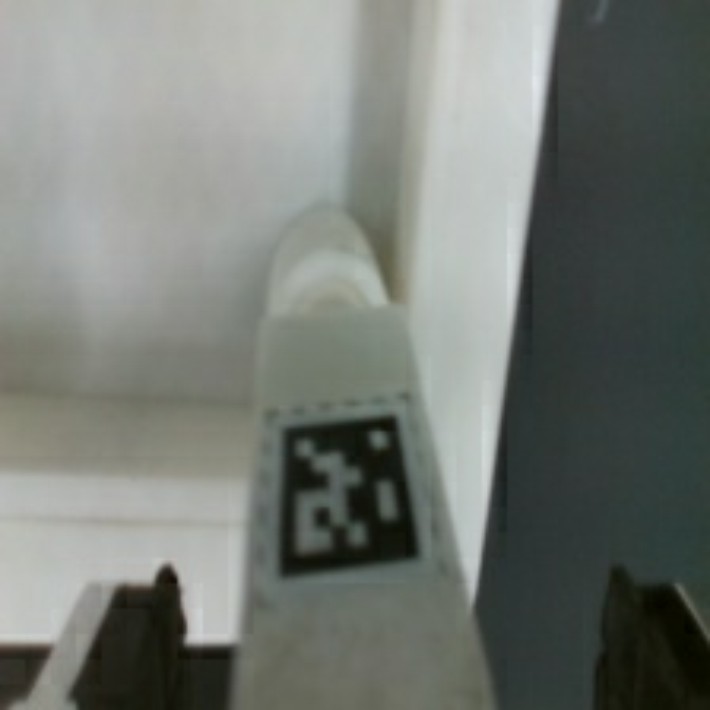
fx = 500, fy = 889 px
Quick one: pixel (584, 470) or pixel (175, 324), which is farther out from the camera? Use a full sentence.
Comparing pixel (175, 324) with pixel (584, 470), the object at greater depth is pixel (584, 470).

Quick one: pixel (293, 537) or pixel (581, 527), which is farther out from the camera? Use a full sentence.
Comparing pixel (581, 527) with pixel (293, 537), the object at greater depth is pixel (581, 527).

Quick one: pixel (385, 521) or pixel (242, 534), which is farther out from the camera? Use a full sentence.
Comparing pixel (242, 534) with pixel (385, 521), the object at greater depth is pixel (242, 534).

